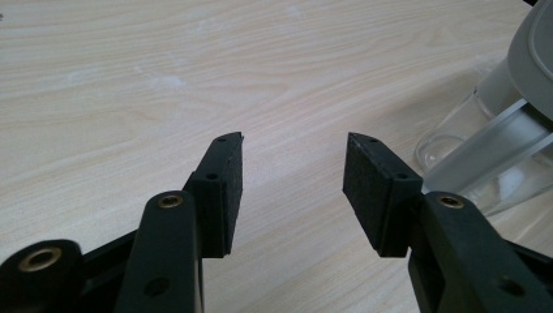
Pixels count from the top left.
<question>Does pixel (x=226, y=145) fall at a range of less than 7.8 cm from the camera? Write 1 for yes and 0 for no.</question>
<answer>0</answer>
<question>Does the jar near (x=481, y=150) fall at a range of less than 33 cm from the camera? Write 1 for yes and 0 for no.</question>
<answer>1</answer>
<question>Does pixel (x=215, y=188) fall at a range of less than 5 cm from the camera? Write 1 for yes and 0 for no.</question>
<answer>0</answer>
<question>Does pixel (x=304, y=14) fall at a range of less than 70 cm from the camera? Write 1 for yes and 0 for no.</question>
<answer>1</answer>
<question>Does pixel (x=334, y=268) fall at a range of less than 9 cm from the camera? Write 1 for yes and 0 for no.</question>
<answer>0</answer>
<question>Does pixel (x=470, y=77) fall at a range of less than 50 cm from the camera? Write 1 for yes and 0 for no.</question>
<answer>1</answer>
